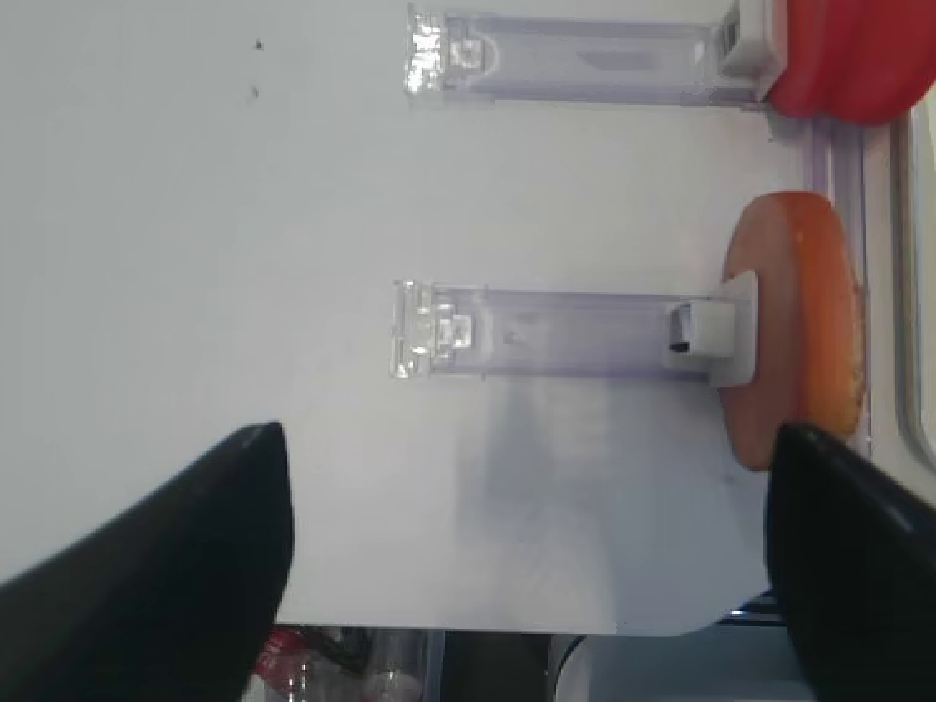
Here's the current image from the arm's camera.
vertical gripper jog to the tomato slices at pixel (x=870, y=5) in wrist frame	Up: 2.0in.
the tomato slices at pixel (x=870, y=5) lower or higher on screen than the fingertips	Higher.
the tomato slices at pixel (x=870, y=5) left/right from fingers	Right: 4.5in.
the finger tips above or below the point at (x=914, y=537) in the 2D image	Above.
